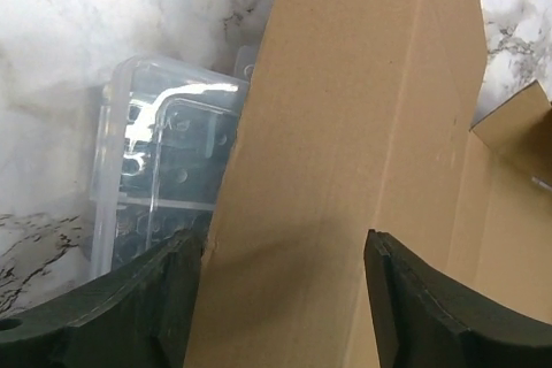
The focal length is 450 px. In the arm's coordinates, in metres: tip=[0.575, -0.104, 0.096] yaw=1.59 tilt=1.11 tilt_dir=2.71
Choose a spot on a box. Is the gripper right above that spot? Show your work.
Box: at (357, 142)
Going straight down, the gripper lands at: (271, 241)
Offset right in the picture ≈ 0.035 m
Offset up in the picture ≈ 0.036 m
Picture right, in the arm's axes = (cos(yaw), sin(yaw)) = (cos(1.59), sin(1.59)) = (-0.019, 1.000)
Picture up, in the arm's axes = (-sin(yaw), cos(yaw)) = (-1.000, -0.019)
Move = offset right × picture right + offset up × picture up = 0.035 × (-0.019, 1.000) + 0.036 × (-1.000, -0.019) = (-0.037, 0.034) m
Goal = tip + move = (0.575, -0.104) + (-0.037, 0.034) = (0.538, -0.070) m
Length of the move = √((-0.037)² + 0.034²) = 0.050 m
Lined up (within 0.02 m)? 0.050 ≥ 0.02, so no
